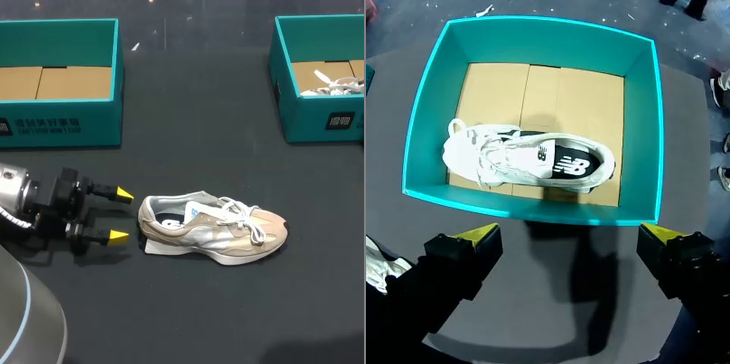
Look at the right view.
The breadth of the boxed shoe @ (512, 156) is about 73 millimeters.
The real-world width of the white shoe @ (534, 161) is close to 73 millimeters.
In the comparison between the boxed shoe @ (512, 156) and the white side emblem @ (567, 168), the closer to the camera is the boxed shoe.
